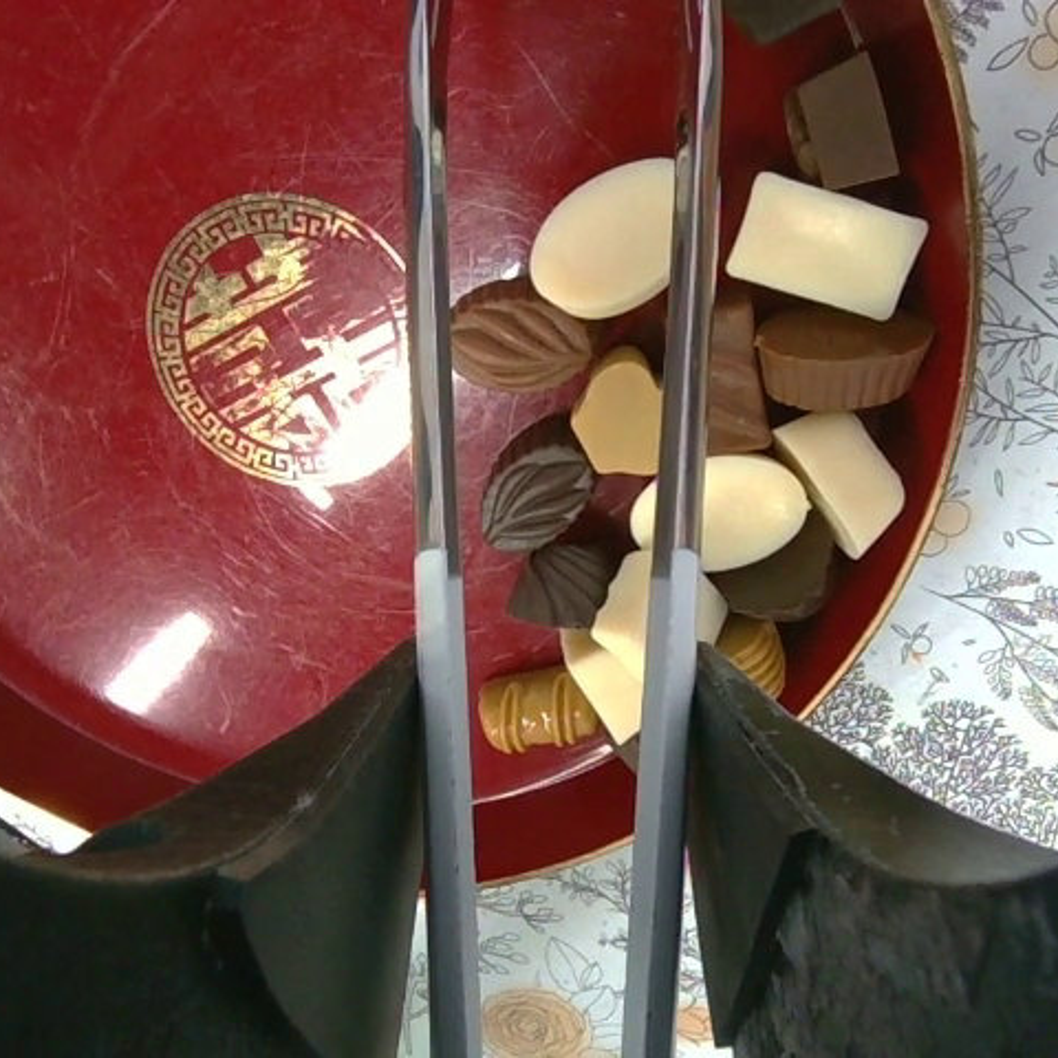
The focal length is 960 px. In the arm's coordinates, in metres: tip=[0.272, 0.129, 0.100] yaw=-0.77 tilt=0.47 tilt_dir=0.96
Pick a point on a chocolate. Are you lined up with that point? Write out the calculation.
Chocolate: at (536, 494)
Spot straight below the gripper: (587, 483)
Gap right in the image ≈ -0.011 m
Gap up in the image ≈ -0.003 m
Image right, in the arm's axes = (cos(yaw), sin(yaw)) = (cos(-0.77), sin(-0.77)) = (0.718, -0.696)
Image up, in the arm's axes = (-sin(yaw), cos(yaw)) = (0.696, 0.718)
Move = gap right × image right + gap up × image up = -0.011 × (0.718, -0.696) + (-0.003) × (0.696, 0.718) = (-0.010, 0.006) m
New position = tip + move = (0.272, 0.129) + (-0.010, 0.006) = (0.262, 0.135) m
Distance to move = √((-0.010)² + 0.006²) = 0.012 m
Lined up (within 0.02 m)? 0.012 < 0.02, so yes
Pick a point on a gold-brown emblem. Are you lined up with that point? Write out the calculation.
Gold-brown emblem: at (276, 285)
Spot straight below the gripper: (587, 483)
Gap right in the image ≈ -0.073 m
Gap up in the image ≈ 0.044 m
Image right, in the arm's axes = (cos(yaw), sin(yaw)) = (cos(-0.77), sin(-0.77)) = (0.718, -0.696)
Image up, in the arm's axes = (-sin(yaw), cos(yaw)) = (0.696, 0.718)
Move = gap right × image right + gap up × image up = -0.073 × (0.718, -0.696) + 0.044 × (0.696, 0.718) = (-0.022, 0.082) m
New position = tip + move = (0.272, 0.129) + (-0.022, 0.082) = (0.250, 0.211) m
Distance to move = √((-0.022)² + 0.082²) = 0.085 m
Lined up (within 0.02 m)? 0.085 ≥ 0.02, so no
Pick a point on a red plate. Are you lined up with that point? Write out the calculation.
Red plate: at (56, 199)
Spot straight below the gripper: (587, 483)
Gap right in the image ≈ -0.122 m
Gap up in the image ≈ 0.063 m
Image right, in the arm's axes = (cos(yaw), sin(yaw)) = (cos(-0.77), sin(-0.77)) = (0.718, -0.696)
Image up, in the arm's axes = (-sin(yaw), cos(yaw)) = (0.696, 0.718)
Move = gap right × image right + gap up × image up = -0.122 × (0.718, -0.696) + 0.063 × (0.696, 0.718) = (-0.044, 0.130) m
New position = tip + move = (0.272, 0.129) + (-0.044, 0.130) = (0.228, 0.259) m
Distance to move = √((-0.044)² + 0.130²) = 0.137 m
Lined up (within 0.02 m)? 0.137 ≥ 0.02, so no
